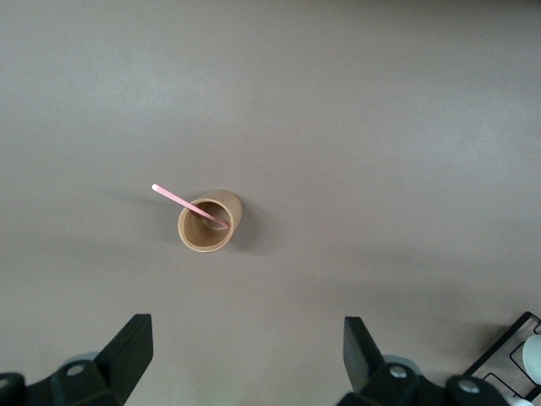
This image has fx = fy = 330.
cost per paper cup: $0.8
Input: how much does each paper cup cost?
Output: each paper cup costs $0.8.
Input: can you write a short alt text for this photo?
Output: a robot gripper's view of a mostly bare grey surface with a few objects on it.
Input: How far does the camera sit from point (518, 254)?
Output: ~60.4 centimetres.
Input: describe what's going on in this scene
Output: a tan cup with a thin pink stick in it is on a plain grey surface. two black gripper fingers come in from the bottom edge, spread apart with nothing between them. in the lower right corner there's part of a black frame with something pale in it.
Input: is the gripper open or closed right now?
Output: it's open
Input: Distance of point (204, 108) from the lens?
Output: ~57.3 centimetres.
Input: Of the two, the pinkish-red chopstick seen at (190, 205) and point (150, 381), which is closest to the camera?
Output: The pinkish-red chopstick seen at (190, 205).
